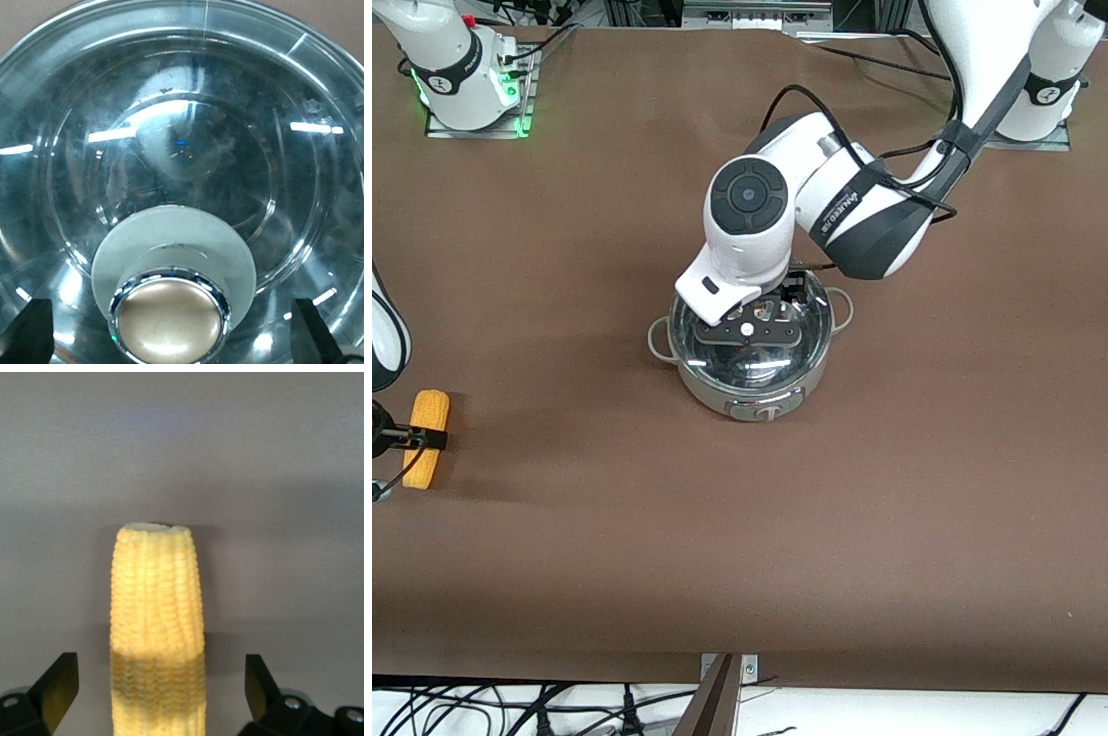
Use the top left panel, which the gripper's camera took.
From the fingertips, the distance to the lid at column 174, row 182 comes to 2.2 inches.
